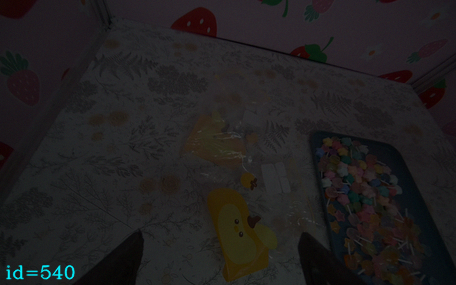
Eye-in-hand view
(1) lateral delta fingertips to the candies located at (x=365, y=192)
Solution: Right 29.8 cm
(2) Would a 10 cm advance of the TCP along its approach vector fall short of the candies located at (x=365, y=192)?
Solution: Yes
